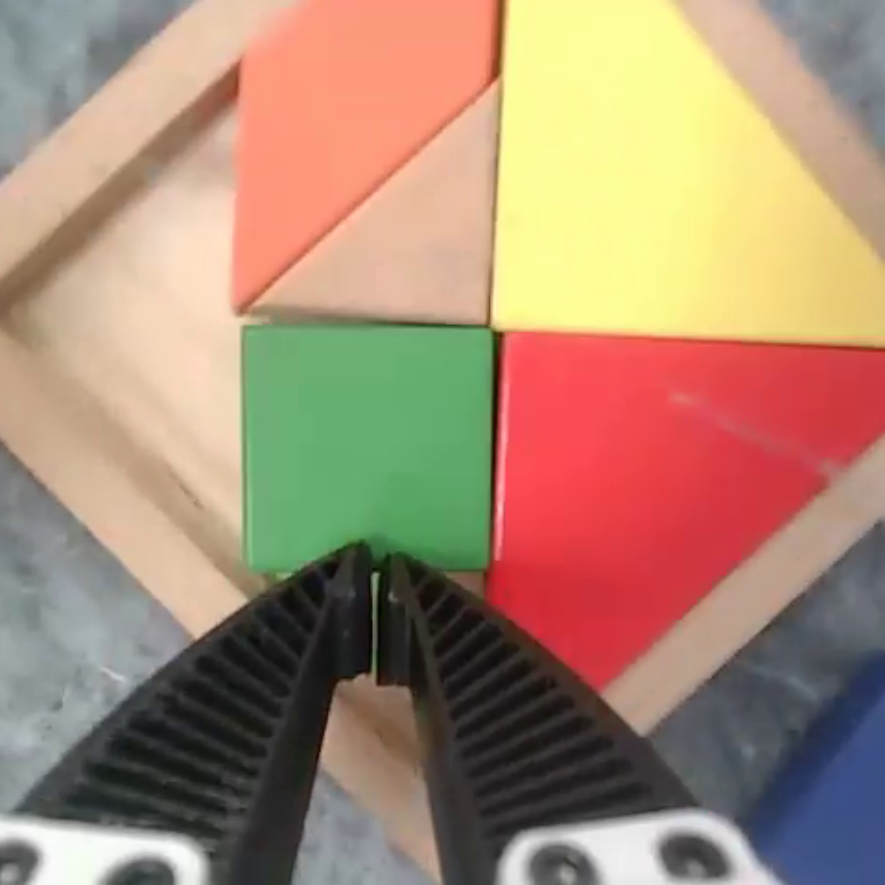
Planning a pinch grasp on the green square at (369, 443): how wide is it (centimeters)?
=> 3.7 centimeters
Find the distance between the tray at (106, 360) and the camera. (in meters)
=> 0.129 meters
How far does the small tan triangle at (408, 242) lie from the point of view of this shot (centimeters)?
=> 12.2 centimeters
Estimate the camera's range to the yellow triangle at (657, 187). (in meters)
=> 0.122 meters
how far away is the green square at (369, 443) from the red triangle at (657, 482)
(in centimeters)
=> 4.3 centimeters
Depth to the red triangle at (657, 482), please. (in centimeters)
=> 12.5 centimeters
